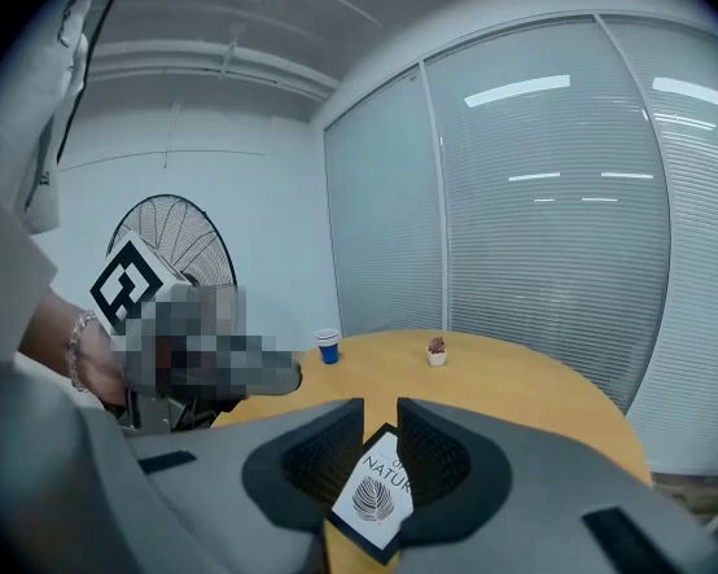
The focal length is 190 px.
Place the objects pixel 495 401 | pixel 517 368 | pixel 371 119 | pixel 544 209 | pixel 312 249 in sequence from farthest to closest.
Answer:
pixel 312 249, pixel 371 119, pixel 544 209, pixel 517 368, pixel 495 401

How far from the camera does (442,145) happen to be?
0.920m

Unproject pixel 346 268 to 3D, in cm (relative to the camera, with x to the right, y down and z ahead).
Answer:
(-10.9, -15.9, 172.1)

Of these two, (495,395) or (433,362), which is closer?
(495,395)

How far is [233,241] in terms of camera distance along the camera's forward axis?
58.17 inches

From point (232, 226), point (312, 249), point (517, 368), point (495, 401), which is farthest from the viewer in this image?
point (312, 249)

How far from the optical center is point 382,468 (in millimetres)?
243

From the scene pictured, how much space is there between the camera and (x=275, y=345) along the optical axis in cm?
166.2

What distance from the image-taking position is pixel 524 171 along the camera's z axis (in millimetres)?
651

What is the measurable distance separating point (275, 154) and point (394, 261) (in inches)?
60.80

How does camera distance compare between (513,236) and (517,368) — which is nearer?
(517,368)

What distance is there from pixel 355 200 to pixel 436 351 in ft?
4.379

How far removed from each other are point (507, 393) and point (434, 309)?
0.784 metres

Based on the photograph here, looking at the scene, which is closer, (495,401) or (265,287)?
(495,401)

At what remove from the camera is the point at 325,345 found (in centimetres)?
60.3

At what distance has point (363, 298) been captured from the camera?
1.611 m

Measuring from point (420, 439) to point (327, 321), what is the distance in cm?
196.3

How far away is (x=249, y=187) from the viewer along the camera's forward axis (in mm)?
1528

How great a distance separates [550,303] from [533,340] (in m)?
0.197

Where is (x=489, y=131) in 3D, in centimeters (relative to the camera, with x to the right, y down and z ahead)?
(62.7, -79.6, 72.0)

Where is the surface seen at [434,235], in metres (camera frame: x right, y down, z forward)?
(0.430, -0.303, 1.060)

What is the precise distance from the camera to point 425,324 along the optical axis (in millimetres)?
1195

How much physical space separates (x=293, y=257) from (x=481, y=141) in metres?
1.646
